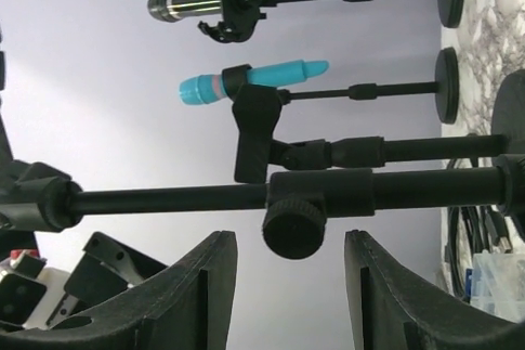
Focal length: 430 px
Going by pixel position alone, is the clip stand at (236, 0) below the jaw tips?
no
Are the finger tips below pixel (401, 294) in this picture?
no
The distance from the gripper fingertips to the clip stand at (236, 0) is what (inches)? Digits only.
17.4
